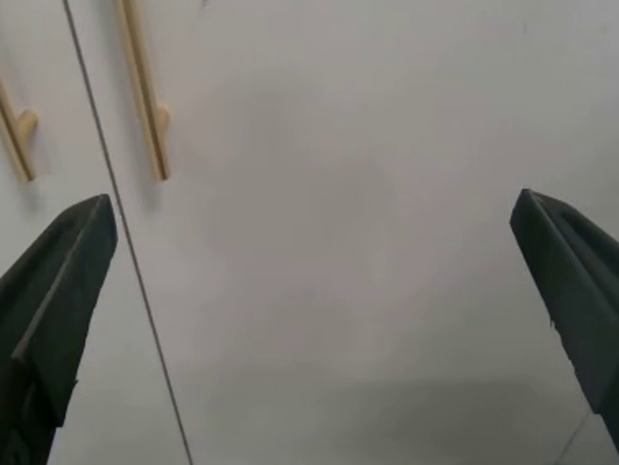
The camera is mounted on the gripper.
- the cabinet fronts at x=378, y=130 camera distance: 0.323 m
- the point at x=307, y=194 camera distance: 0.352 m
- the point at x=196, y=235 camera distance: 0.371 m
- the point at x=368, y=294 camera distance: 0.420 m
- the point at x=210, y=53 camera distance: 0.284 m
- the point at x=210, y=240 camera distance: 0.375 m
